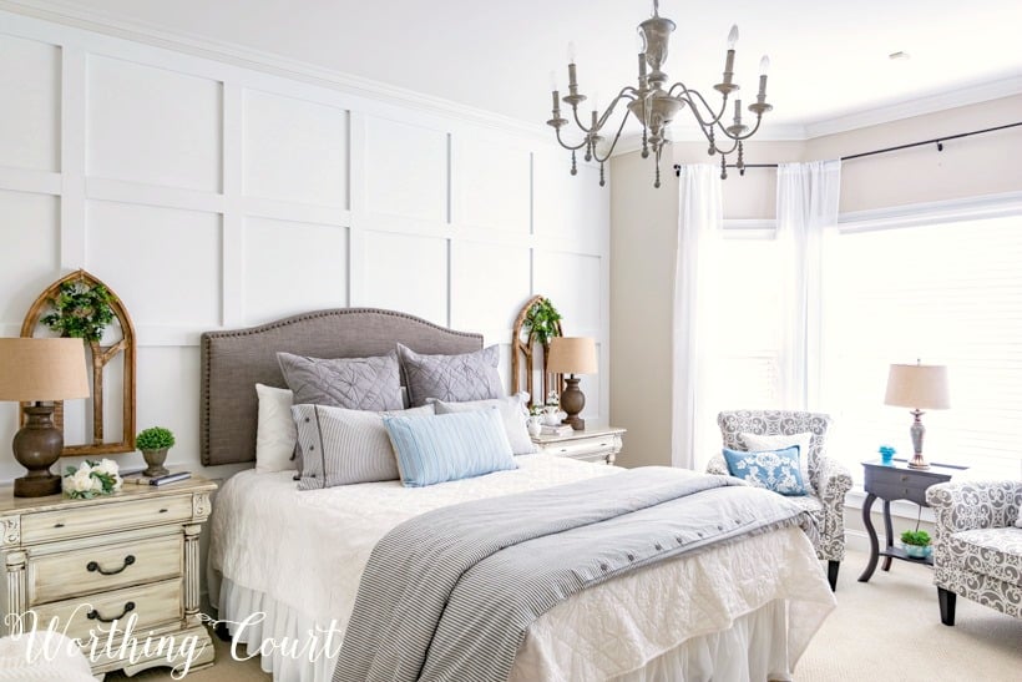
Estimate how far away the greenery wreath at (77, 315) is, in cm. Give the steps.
Edge pixels: (49, 298), (112, 325)
Actual size ≈ 30.4 cm
Apparent size = sqrt((112 - 49)^2 + (325 - 298)^2) = 69 px
Focal length ≈ 690 px
Distance from the camera = focal length * actual size / apparent size = 690 * 30.4 / 69 = 304.0 cm
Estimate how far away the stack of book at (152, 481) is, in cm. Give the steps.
Edge pixels: (122, 478), (191, 477)
Actual size ≈ 30.4 cm
Apparent size = sqrt((191 - 122)^2 + (478 - 477)^2) = 69 px
Distance from the camera = focal length * actual size / apparent size = 690 * 30.4 / 69 = 304.0 cm
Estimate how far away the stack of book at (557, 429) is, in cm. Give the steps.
Edge pixels: (540, 429), (574, 430)
Actual size ≈ 22.3 cm
Apparent size = sqrt((574 - 540)^2 + (430 - 429)^2) = 34 px
Distance from the camera = focal length * actual size / apparent size = 690 * 22.3 / 34 = 452.6 cm
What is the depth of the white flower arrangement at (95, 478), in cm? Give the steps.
Edge pixels: (61, 486), (120, 473)
Actual size ≈ 24.2 cm
Apparent size = sqrt((120 - 61)^2 + (486 - 473)^2) = 60 px
Distance from the camera = focal length * actual size / apparent size = 690 * 24.2 / 60 = 278.3 cm
